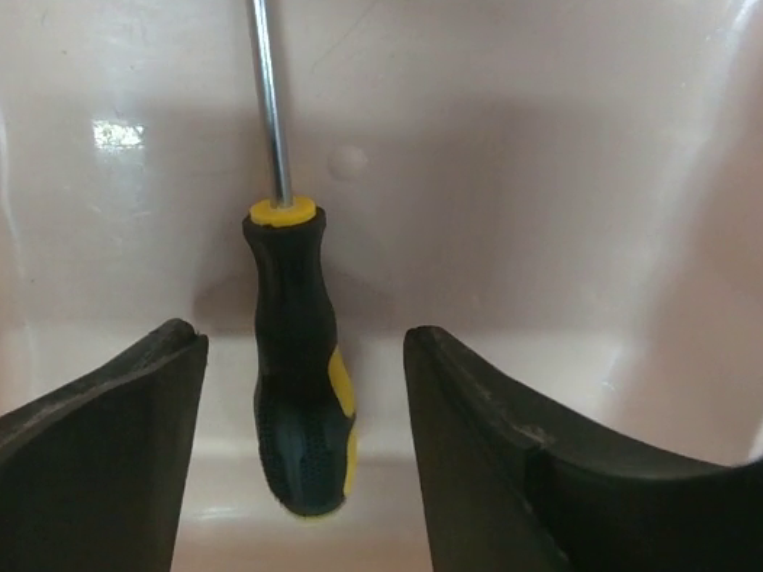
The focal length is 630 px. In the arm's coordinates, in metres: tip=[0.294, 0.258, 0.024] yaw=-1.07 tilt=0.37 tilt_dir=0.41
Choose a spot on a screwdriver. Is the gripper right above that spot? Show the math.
Screwdriver: at (303, 388)
Where the gripper would land: (302, 335)
Gap right in the image ≈ 0.000 m
Gap up in the image ≈ -0.006 m
Image right, in the arm's axes = (cos(yaw), sin(yaw)) = (cos(-1.07), sin(-1.07)) = (0.480, -0.877)
Image up, in the arm's axes = (-sin(yaw), cos(yaw)) = (0.877, 0.480)
Move = gap right * image right + gap up * image up = 0.000 * (0.480, -0.877) + (-0.006) * (0.877, 0.480) = (-0.005, -0.003) m
New position = tip + move = (0.294, 0.258) + (-0.005, -0.003) = (0.289, 0.255) m
Distance to move = sqrt((-0.005)^2 + (-0.003)^2) = 0.006 m
Lined up (within 0.02 m)? 0.006 < 0.02, so yes
